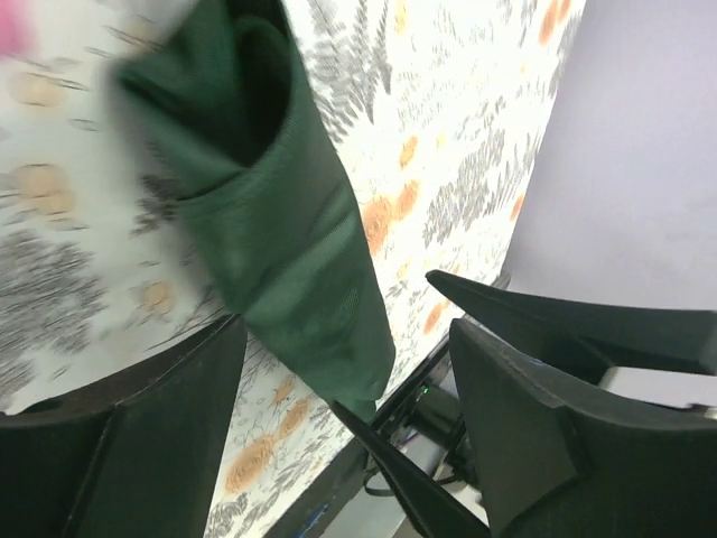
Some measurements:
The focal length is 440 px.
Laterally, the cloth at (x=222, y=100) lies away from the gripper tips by 3.7 cm left.
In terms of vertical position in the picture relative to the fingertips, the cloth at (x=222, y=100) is further up.
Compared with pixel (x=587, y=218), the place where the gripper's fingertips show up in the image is lower.
